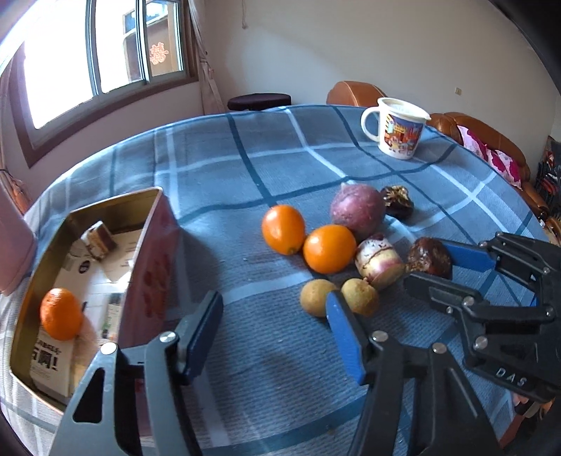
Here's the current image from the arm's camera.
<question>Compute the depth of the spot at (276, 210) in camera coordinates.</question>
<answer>The spot at (276, 210) sits 16.9cm from the camera.</answer>
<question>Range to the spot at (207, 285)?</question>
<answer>Looking through the camera, the spot at (207, 285) is about 15.7cm away.</answer>
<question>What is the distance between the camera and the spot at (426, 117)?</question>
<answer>The estimated depth of the spot at (426, 117) from the camera is 24.9cm.</answer>
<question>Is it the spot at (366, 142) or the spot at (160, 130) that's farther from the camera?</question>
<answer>Between the spot at (366, 142) and the spot at (160, 130), the more distant from the lens is the spot at (366, 142).</answer>
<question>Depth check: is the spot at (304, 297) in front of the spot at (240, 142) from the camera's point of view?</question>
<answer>yes</answer>
